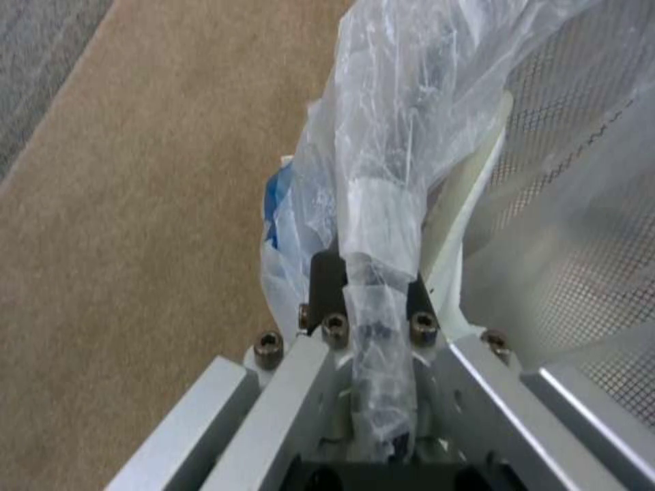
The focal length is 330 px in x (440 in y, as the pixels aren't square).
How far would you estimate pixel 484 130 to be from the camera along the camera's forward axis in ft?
0.425

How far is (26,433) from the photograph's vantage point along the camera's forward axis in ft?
1.048

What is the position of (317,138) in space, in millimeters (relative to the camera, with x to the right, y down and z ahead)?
(-4, -38, 154)

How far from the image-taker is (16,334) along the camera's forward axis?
1.122 feet

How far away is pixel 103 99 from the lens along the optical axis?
1.404ft

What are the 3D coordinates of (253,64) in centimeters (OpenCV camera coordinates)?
(-10.5, -19.8, 47.6)

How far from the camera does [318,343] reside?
89 mm

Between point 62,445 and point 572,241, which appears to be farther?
point 62,445

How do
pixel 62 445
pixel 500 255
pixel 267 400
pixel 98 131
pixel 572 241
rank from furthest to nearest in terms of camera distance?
pixel 98 131 → pixel 62 445 → pixel 500 255 → pixel 572 241 → pixel 267 400

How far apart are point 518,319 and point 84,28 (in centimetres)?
59.0

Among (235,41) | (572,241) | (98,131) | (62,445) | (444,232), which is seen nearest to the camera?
(444,232)

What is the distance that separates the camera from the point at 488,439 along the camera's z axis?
2.93 inches

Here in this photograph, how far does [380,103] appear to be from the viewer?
114mm

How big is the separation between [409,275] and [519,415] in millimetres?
48

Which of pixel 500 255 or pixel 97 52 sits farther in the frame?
pixel 97 52

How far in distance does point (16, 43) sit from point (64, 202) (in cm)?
20.2

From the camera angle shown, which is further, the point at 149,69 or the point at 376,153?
the point at 149,69

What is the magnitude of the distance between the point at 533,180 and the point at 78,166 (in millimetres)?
473

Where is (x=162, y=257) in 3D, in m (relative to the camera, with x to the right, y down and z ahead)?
(-0.191, 0.008, 0.384)

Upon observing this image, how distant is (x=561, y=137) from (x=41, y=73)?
1.891 feet

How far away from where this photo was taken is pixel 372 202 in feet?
0.359

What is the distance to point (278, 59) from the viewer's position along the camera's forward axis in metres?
0.485

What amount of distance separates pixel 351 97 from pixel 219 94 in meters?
0.390
